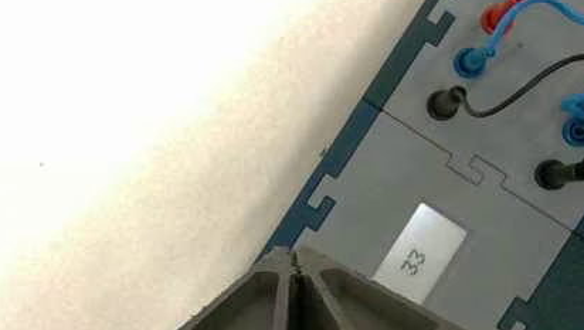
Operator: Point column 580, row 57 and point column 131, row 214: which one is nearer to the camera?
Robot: Closer: point column 580, row 57
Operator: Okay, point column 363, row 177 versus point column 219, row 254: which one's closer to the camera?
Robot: Point column 363, row 177 is closest.
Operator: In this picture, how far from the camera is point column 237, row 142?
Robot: I'd estimate 375 millimeters.
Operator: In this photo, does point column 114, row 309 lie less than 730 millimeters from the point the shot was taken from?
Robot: yes
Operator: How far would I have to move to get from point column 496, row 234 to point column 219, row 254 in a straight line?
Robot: About 164 millimeters, straight-line.
